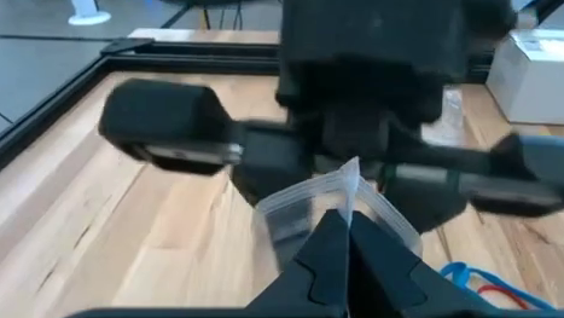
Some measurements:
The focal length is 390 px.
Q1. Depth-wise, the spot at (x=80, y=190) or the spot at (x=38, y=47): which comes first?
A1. spot at (x=80, y=190)

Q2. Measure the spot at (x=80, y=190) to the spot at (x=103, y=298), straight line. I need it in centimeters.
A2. 13.5

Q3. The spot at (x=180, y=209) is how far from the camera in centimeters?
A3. 35.5

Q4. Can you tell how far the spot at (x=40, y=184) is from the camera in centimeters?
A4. 39.3

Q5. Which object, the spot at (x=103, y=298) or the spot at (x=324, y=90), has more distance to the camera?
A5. spot at (x=103, y=298)

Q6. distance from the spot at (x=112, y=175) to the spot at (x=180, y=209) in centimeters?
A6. 9.3

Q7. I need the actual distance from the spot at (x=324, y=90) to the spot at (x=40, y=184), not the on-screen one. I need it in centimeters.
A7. 36.5

